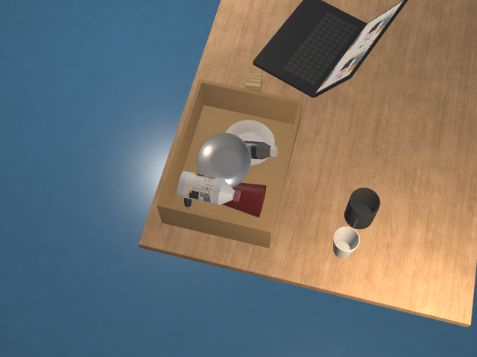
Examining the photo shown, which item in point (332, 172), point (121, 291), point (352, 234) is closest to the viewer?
point (352, 234)

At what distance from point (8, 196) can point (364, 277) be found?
174.8 centimetres

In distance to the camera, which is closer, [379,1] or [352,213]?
[352,213]

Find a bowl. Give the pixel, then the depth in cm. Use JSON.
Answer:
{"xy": [224, 158], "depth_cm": 172.4}

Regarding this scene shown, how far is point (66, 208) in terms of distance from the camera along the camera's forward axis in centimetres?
276.7

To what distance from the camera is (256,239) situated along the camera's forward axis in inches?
65.76

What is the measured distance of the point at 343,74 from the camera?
5.828 ft

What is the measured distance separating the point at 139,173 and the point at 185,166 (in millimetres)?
1066

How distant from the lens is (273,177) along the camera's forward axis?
179.7 cm

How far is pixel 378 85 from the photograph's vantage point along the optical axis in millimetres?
1932

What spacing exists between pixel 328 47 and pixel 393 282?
757 mm

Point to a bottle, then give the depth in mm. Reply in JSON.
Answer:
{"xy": [206, 189], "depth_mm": 1622}

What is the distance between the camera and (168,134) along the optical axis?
292.3 centimetres

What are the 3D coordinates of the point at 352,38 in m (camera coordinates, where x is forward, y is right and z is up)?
(1.995, 0.356, 0.438)

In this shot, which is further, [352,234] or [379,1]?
[379,1]

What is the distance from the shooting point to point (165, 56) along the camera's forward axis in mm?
3114

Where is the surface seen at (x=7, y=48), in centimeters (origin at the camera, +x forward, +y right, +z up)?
(313.6, -113.0, 63.7)

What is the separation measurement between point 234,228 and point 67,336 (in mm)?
1214

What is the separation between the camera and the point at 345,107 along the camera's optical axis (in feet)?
6.233
